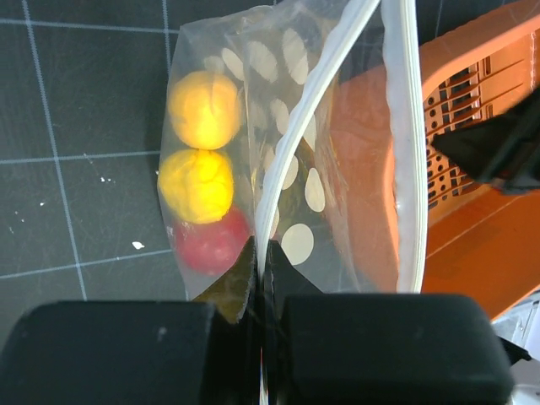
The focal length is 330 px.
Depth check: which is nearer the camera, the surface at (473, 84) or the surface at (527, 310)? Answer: surface at (473, 84)
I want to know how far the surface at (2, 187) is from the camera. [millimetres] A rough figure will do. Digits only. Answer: 285
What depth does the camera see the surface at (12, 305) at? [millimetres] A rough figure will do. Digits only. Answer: 318
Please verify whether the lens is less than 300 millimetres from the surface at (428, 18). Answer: No.
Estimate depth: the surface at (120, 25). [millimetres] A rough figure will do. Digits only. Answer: 280
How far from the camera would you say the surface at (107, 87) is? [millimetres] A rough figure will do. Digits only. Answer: 291
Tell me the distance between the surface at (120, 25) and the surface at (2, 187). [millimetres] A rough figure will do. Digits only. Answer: 173
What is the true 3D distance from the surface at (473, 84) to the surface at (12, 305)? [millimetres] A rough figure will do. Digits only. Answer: 576
